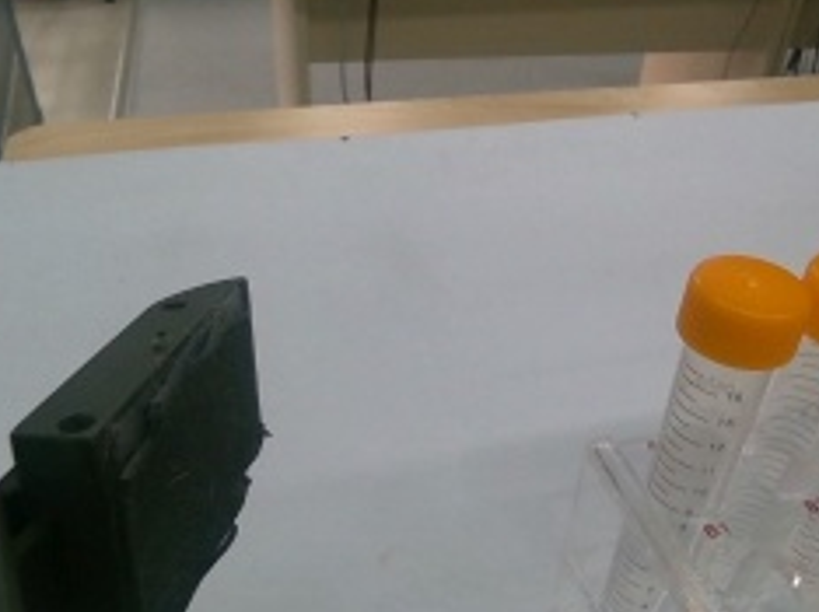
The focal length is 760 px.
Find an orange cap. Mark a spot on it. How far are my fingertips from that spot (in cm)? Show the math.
Where the fingertips would meet: pixel (534, 354), depth ≈ 11.2 cm
Orange cap: pixel (747, 302), depth ≈ 12.5 cm
Ahead = object depth - fingertip depth = 12.5 - 11.2 = 1.3 cm
Right of the fingertips ≈ 3.7 cm
Down from the fingertips ≈ -0.8 cm
Total distance = sqrt(ahead^2 + right^2 + down^2) = sqrt(1.3^2 + 3.7^2 + (-0.8)^2) = 4.0 cm
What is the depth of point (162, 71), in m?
2.46
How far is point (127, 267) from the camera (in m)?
0.33
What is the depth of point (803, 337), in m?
0.13
